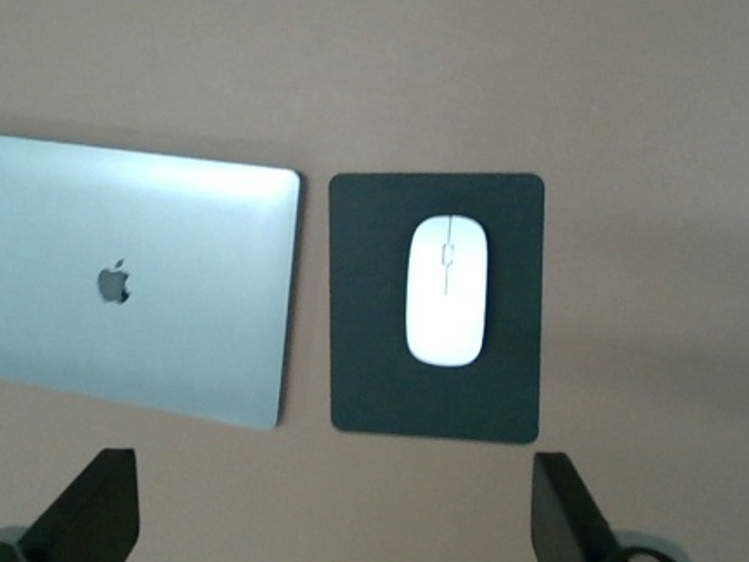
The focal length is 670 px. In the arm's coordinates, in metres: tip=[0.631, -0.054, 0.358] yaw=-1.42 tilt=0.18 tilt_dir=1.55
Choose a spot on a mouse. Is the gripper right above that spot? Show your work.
Mouse: pixel (446, 281)
Going straight down, the gripper lands at: (443, 288)
Offset right in the picture ≈ 0.002 m
Offset up in the picture ≈ 0.005 m
Picture right, in the arm's axes = (cos(yaw), sin(yaw)) = (cos(-1.42), sin(-1.42)) = (0.150, -0.989)
Picture up, in the arm's axes = (-sin(yaw), cos(yaw)) = (0.989, 0.150)
Move = offset right × picture right + offset up × picture up = 0.002 × (0.150, -0.989) + 0.005 × (0.989, 0.150) = (0.005, -0.001) m
New position = tip + move = (0.631, -0.054) + (0.005, -0.001) = (0.636, -0.055) m
Distance to move = √(0.005² + (-0.001)²) = 0.005 m
Lined up (within 0.02 m)? 0.005 < 0.02, so yes
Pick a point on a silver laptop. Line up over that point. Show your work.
Silver laptop: pixel (122, 276)
Going straight down, the gripper lands at: (443, 288)
Offset right in the picture ≈ -0.267 m
Offset up in the picture ≈ 0.007 m
Picture right, in the arm's axes = (cos(yaw), sin(yaw)) = (cos(-1.42), sin(-1.42)) = (0.150, -0.989)
Picture up, in the arm's axes = (-sin(yaw), cos(yaw)) = (0.989, 0.150)
Move = offset right × picture right + offset up × picture up = -0.267 × (0.150, -0.989) + 0.007 × (0.989, 0.150) = (-0.033, 0.265) m
New position = tip + move = (0.631, -0.054) + (-0.033, 0.265) = (0.598, 0.211) m
Distance to move = √((-0.033)² + 0.265²) = 0.267 m
Lined up to begin with (within 0.02 m)? 0.267 ≥ 0.02, so no
